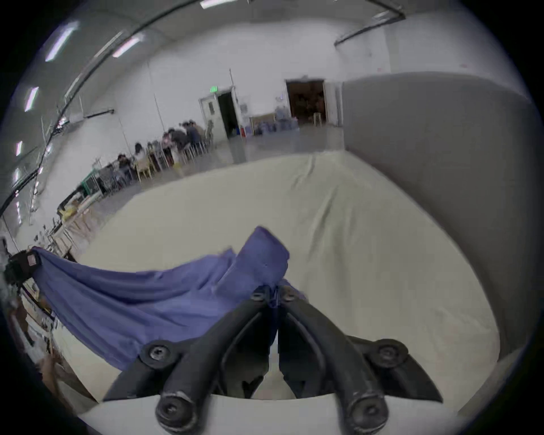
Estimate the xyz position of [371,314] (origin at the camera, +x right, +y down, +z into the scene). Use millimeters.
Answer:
(207, 200, 253)

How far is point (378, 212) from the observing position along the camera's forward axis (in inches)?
19.09

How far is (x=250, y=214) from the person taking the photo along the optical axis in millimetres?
603

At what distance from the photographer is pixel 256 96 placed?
5.17 meters

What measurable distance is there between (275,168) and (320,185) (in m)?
0.35

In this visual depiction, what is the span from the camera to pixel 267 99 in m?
5.29

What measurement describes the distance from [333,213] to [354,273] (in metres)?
0.24

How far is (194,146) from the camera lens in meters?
4.45

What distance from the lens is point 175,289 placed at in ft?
1.18

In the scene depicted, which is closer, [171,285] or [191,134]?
[171,285]

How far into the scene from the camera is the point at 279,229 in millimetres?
512

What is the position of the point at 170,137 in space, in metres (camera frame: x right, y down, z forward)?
(-2.910, -2.314, 3.664)

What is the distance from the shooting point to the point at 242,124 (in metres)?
5.71

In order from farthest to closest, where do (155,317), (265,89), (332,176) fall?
(265,89)
(332,176)
(155,317)

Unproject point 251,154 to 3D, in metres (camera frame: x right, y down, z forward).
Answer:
(-0.459, -1.432, 3.454)

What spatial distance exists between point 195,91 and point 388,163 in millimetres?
7287

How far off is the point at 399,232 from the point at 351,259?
0.20m

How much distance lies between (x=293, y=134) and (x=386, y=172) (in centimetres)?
501.8

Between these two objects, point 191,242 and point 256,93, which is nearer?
point 191,242

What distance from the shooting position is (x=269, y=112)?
18.407 ft

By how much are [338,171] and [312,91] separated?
702.2 centimetres

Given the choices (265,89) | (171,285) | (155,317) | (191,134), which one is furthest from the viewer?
(265,89)

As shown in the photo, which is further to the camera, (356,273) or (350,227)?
(350,227)
